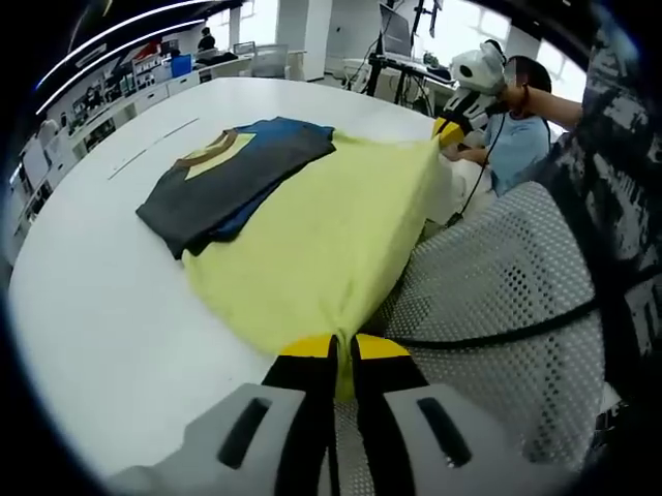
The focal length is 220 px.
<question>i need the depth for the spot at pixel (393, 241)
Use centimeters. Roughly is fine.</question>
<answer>The camera is 18cm from the spot at pixel (393, 241).</answer>
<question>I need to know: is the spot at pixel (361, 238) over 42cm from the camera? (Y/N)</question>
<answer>N</answer>
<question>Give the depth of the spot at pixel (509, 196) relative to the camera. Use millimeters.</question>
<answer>I'd estimate 112mm.</answer>
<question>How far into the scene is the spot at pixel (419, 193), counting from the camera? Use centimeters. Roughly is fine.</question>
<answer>About 22cm.</answer>
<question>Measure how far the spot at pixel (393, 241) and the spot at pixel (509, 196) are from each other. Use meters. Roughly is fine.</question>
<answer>Best guess: 0.10m.</answer>
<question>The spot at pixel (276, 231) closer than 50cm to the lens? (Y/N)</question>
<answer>Y</answer>
